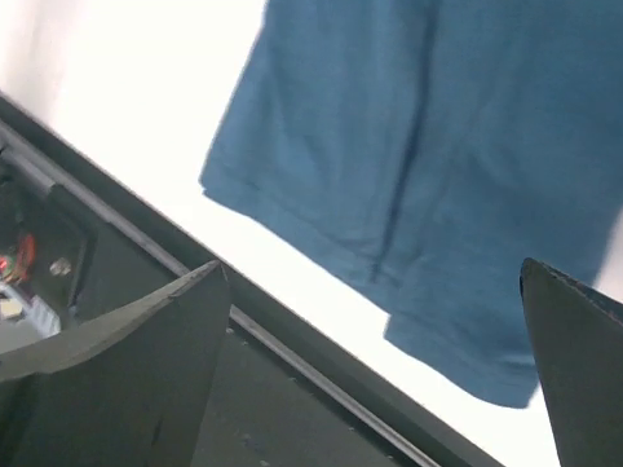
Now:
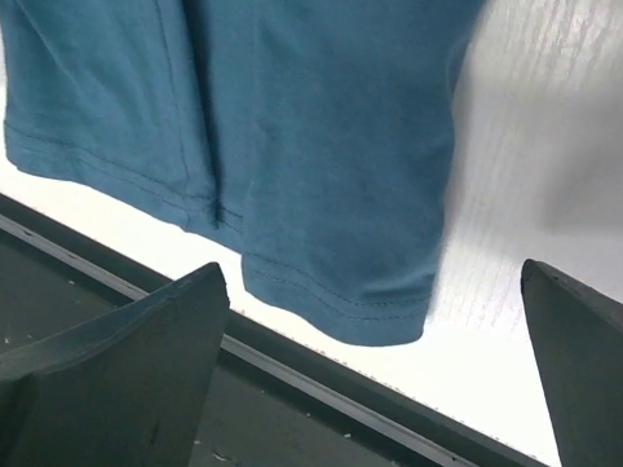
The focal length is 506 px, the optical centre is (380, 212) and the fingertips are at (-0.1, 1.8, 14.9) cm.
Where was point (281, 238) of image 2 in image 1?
[431, 305]
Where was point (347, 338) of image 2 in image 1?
[476, 394]
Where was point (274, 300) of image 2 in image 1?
[411, 351]
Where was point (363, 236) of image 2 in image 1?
[510, 318]
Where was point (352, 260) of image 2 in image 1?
[495, 335]
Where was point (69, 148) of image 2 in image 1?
[255, 190]
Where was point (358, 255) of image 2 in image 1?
[502, 332]
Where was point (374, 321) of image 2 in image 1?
[505, 385]
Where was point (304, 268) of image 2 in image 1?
[447, 332]
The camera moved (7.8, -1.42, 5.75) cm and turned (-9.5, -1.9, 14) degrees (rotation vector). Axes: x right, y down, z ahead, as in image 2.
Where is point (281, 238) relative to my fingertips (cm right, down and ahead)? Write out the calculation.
Same point in image 1: (431, 305)
Lens distortion: small
With the camera's turn undone = (431, 305) rotated by (9.5, 1.9, -14) degrees = (458, 204)
Parallax in x = 458 - 281 = 177 px
Pixels from centre = 458 - 380 = 78 px
Depth = (focal length · move right - pixels from centre · move ahead) / parallax = (506 · 7.8 - 78 · 5.75) / 177 = (3946.8 - 448.5) / 177 = 3498.3 / 177 = 19.8 cm
Right of the camera = (x - centre x) · depth / focal length = (281 - 380) · 19.8 / 506 = -3.9 cm
Down from the camera = (y - centre y) · depth / focal length = (238 - 212) · 19.8 / 506 = 1.0 cm
From the fingertips = (right, down, depth) - fingertips = (-3.9, 1.0, 19.8) - (-0.1, 1.8, 14.9) = (-3.8, -0.8, 4.9) cm
Would the fingertips close on that exact spot? no
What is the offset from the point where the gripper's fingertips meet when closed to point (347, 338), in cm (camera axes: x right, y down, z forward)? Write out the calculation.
Same point in image 1: (476, 394)
Lens distortion: small
With the camera's turn undone = (476, 394) rotated by (9.5, 1.9, -14) degrees = (519, 276)
Parallax in x = 519 - 347 = 172 px
Pixels from centre = 519 - 380 = 139 px
Depth = (focal length · move right - pixels from centre · move ahead) / parallax = (506 · 7.8 - 139 · 5.75) / 172 = (3946.8 - 799.25) / 172 = 3147.55 / 172 = 18.3 cm
Right of the camera = (x - centre x) · depth / focal length = (347 - 380) · 18.3 / 506 = -1.2 cm
Down from the camera = (y - centre y) · depth / focal length = (338 - 212) · 18.3 / 506 = 4.6 cm
From the fingertips = (right, down, depth) - fingertips = (-1.2, 4.6, 18.3) - (-0.1, 1.8, 14.9) = (-1.1, 2.8, 3.4) cm
Would the fingertips close on that exact spot? no
